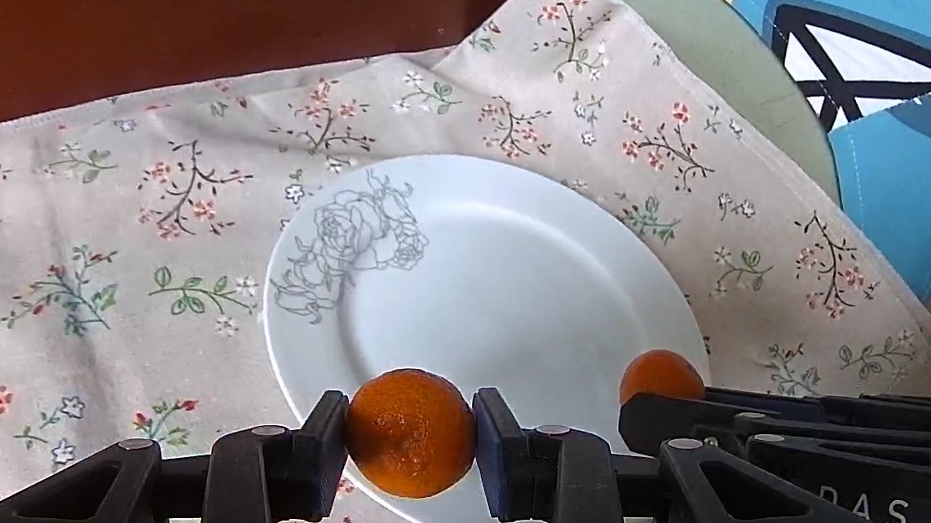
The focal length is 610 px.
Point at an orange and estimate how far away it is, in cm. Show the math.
Pixel: (412, 440)
Edge pixels: (410, 369), (410, 497)
Apparent span = 497 - 369 = 128 px
Real span ≈ 3.0 cm
Distance = focal length × real span / apparent span = 610 × 3.0 / 128 = 14.3 cm
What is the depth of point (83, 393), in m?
0.200
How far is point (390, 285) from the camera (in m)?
0.268
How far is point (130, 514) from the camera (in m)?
0.073
